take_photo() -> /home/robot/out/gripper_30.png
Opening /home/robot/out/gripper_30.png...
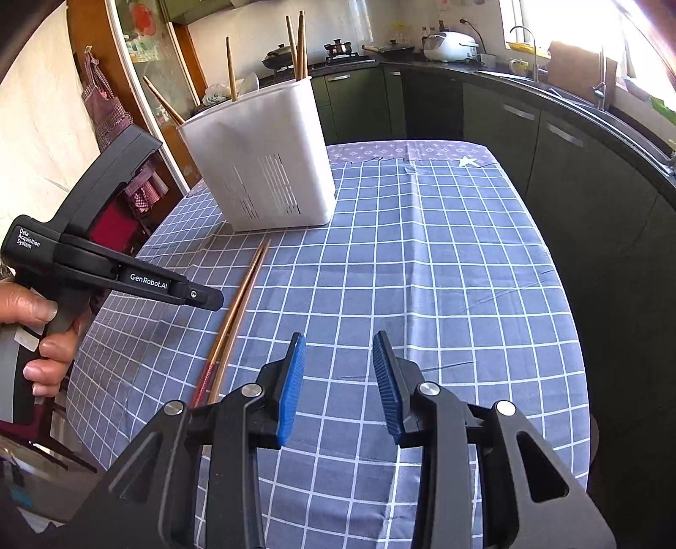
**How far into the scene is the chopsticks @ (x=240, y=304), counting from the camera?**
From where the picture was taken, the chopsticks @ (x=240, y=304) are about 236 millimetres away.

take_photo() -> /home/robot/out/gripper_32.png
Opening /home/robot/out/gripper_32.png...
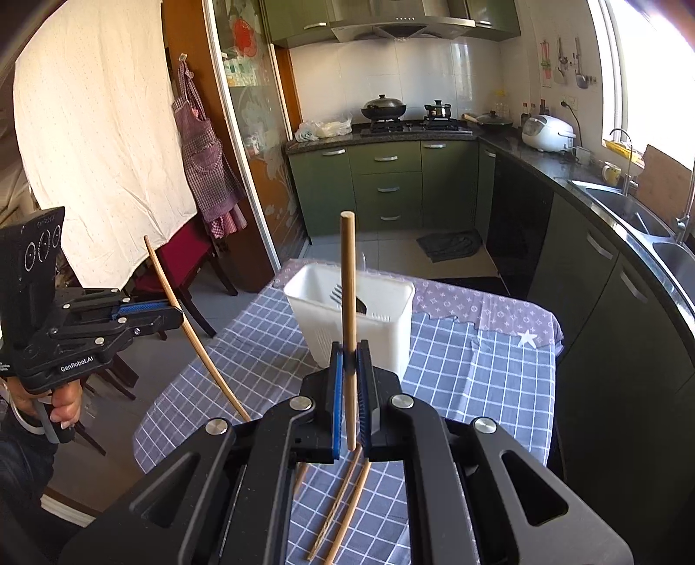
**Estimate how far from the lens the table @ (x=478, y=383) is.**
From the viewpoint of this photo, the table @ (x=478, y=383) is 334 millimetres away.

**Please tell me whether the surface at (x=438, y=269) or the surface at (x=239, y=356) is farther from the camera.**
Comparing the surface at (x=438, y=269) with the surface at (x=239, y=356), the object at greater depth is the surface at (x=438, y=269).

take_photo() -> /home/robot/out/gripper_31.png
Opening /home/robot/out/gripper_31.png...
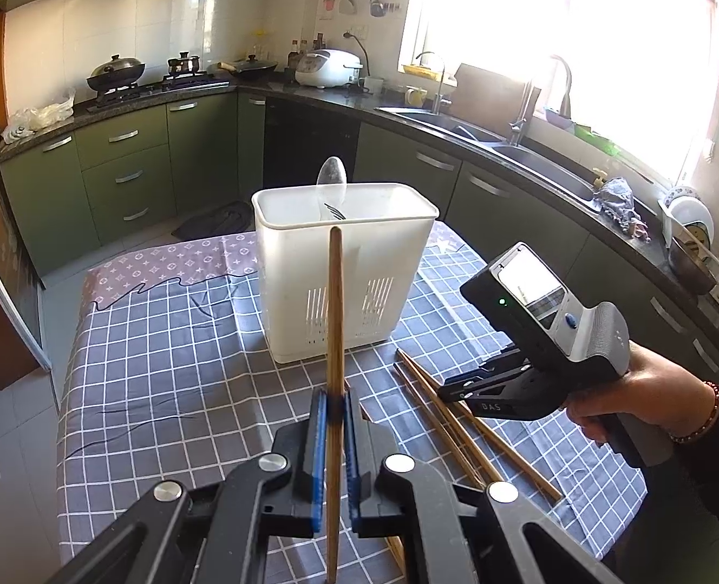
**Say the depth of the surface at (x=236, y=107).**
From the look of it, the surface at (x=236, y=107) is 1502 millimetres from the camera.

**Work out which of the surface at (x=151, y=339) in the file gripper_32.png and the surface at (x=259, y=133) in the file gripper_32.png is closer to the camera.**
Between the surface at (x=151, y=339) in the file gripper_32.png and the surface at (x=259, y=133) in the file gripper_32.png, the one more in the foreground is the surface at (x=259, y=133) in the file gripper_32.png.

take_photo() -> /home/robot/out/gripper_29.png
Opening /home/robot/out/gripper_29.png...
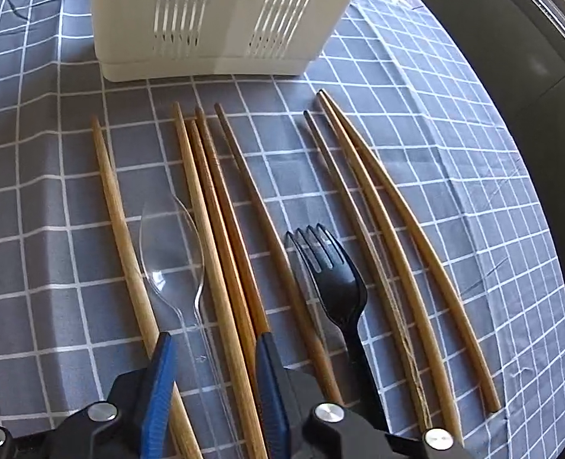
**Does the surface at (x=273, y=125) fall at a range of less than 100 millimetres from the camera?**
no

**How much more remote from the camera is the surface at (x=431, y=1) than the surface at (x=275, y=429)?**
Subtracting the depth of the surface at (x=275, y=429) from that of the surface at (x=431, y=1) gives 581 millimetres.

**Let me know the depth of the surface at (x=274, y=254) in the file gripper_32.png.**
The surface at (x=274, y=254) in the file gripper_32.png sits 1465 millimetres from the camera.

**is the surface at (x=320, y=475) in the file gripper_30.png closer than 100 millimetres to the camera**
no

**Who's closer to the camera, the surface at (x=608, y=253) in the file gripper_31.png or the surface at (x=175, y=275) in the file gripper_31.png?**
Of the two, the surface at (x=608, y=253) in the file gripper_31.png and the surface at (x=175, y=275) in the file gripper_31.png, the one nearest the camera is the surface at (x=175, y=275) in the file gripper_31.png.

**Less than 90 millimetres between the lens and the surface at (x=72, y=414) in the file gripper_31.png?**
no

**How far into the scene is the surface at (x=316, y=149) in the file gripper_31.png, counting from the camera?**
The surface at (x=316, y=149) in the file gripper_31.png lies at roughly 1267 millimetres from the camera.

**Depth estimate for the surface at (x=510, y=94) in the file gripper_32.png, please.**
Along the camera's viewing axis, the surface at (x=510, y=94) in the file gripper_32.png is 1364 millimetres out.

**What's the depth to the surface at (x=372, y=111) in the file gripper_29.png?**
The surface at (x=372, y=111) in the file gripper_29.png has a depth from the camera of 244 millimetres.

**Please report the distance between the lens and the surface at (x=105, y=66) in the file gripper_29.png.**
The distance between the lens and the surface at (x=105, y=66) in the file gripper_29.png is 169 millimetres.

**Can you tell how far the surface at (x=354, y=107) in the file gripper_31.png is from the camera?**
From the lens, the surface at (x=354, y=107) in the file gripper_31.png is about 1052 millimetres away.

